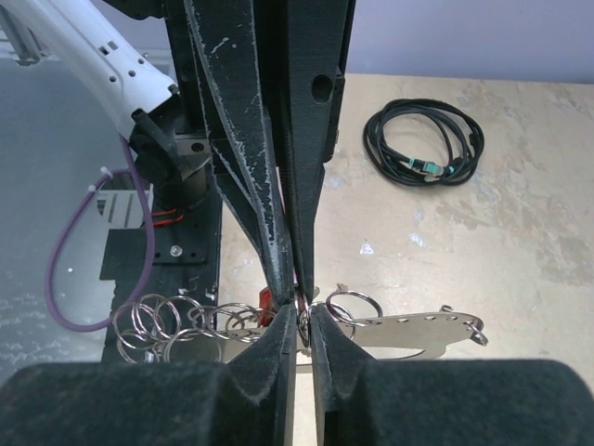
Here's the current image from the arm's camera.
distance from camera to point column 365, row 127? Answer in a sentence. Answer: That's 0.604m.
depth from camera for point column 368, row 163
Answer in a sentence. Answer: It's roughly 0.577m from the lens.
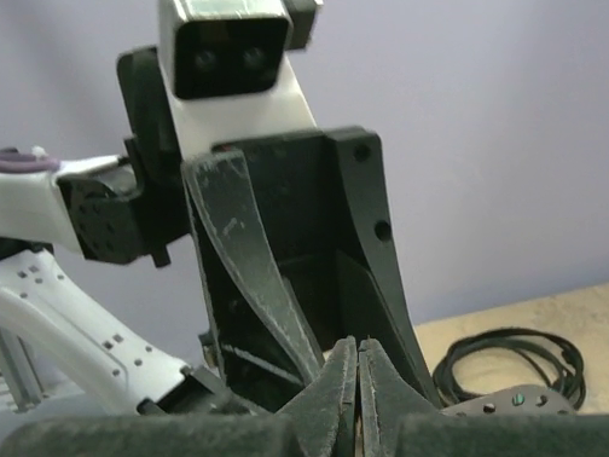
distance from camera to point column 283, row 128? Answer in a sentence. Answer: That's 0.220m.
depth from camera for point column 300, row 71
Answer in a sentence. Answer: It's roughly 0.647m from the lens.
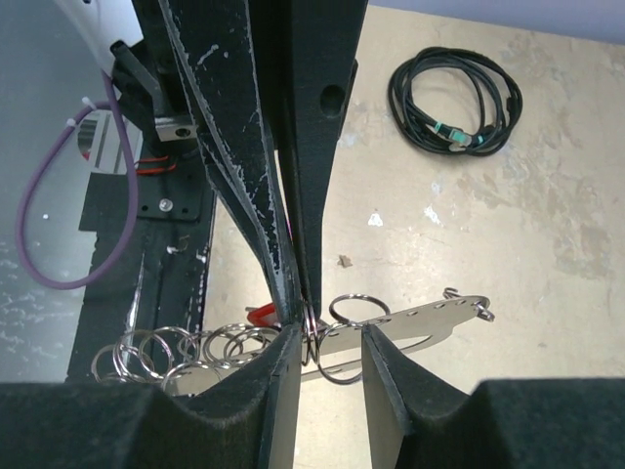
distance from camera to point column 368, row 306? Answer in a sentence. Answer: That's 0.450m.
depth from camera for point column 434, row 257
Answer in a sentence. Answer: It's roughly 0.479m from the lens.
